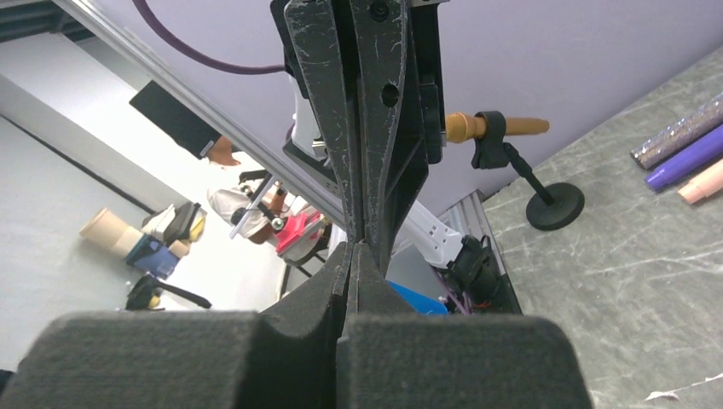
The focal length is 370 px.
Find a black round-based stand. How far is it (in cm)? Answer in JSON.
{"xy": [551, 216], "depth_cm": 70.1}
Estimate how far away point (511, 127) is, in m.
0.637
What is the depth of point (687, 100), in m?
0.661
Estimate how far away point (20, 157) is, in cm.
255.2
